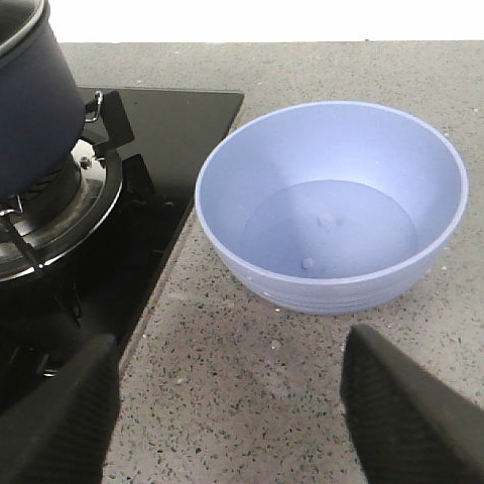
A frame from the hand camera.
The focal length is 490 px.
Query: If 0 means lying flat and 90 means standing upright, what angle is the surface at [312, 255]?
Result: roughly 4°
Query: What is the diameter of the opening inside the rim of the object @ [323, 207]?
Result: roughly 14.1 cm
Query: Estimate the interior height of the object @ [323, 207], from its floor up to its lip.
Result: roughly 6.6 cm
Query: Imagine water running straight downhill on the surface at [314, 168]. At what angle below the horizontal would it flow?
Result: roughly 70°
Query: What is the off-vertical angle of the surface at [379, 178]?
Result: roughly 17°
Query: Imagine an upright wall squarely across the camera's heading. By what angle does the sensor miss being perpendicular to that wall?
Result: roughly 42°
